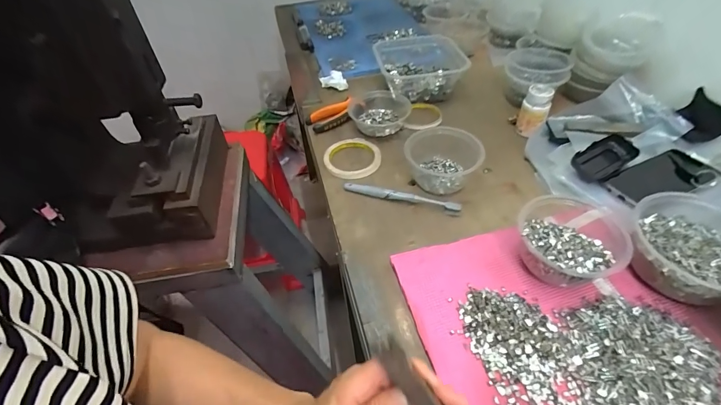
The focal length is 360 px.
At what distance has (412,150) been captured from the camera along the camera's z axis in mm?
569

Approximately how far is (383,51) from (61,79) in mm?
571

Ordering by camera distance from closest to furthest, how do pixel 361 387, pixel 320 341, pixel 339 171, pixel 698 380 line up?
pixel 361 387 → pixel 698 380 → pixel 339 171 → pixel 320 341

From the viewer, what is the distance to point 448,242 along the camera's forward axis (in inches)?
19.07

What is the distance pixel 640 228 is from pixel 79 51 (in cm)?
67.0

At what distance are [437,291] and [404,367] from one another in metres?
0.168

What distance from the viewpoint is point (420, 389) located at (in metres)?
0.273

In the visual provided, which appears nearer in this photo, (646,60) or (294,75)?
(646,60)

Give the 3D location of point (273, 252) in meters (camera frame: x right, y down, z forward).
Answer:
(-0.240, 0.140, 0.987)

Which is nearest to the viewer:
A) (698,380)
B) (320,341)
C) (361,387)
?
(361,387)

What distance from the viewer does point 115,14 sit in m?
0.404

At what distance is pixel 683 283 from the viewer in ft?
1.230

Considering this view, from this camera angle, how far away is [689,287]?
37.6 cm

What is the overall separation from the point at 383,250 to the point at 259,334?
357 millimetres

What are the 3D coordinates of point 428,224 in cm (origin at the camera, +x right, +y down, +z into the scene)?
(9.6, 3.1, 50.7)

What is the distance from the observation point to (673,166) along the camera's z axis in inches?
20.87

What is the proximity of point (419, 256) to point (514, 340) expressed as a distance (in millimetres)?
142

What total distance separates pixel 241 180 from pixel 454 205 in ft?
1.322

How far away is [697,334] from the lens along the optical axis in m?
0.371

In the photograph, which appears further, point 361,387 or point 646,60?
point 646,60

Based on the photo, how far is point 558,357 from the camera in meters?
0.360

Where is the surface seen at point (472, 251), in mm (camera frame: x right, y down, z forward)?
(146, 64, 462)

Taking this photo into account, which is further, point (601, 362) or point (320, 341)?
point (320, 341)
